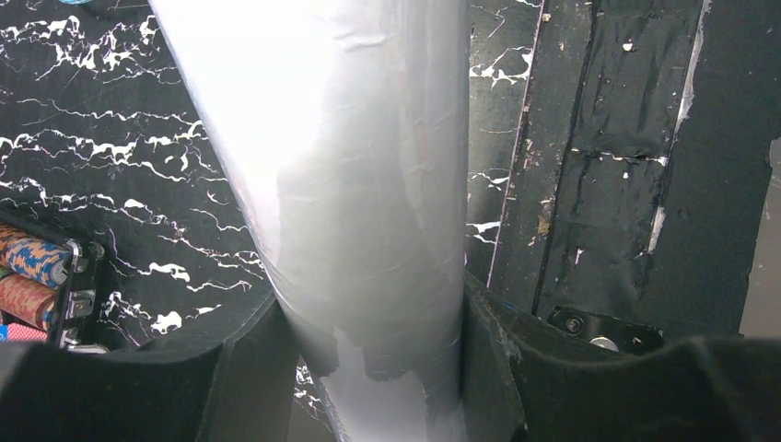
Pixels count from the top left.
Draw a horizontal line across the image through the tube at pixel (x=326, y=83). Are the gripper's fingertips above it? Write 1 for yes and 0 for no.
0

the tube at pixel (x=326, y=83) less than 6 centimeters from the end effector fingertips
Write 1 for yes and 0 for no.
0

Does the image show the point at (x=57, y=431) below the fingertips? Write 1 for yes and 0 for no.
1

